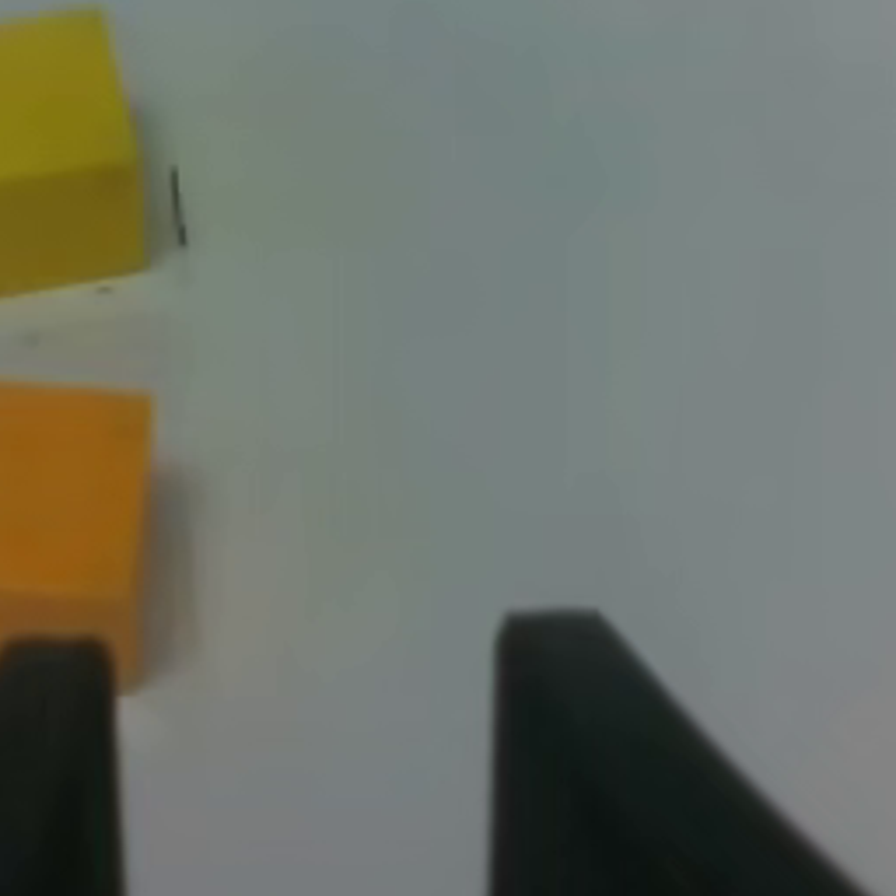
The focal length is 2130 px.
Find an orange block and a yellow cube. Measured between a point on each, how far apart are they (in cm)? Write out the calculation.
Orange block: pixel (33, 474), depth: about 36.8 cm
Yellow cube: pixel (22, 106), depth: about 41.6 cm
Offset in the image plane: about 6.6 cm
Depth offset = 41.6 - 36.8 = 4.8 cm
Straight-line distance = sqrt(offset in the image plane^2 + depth offset^2) = sqrt(6.6^2 + 4.8^2) = 8.2 cm
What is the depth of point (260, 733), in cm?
37.7
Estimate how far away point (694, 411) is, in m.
0.421
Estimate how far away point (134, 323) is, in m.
0.431
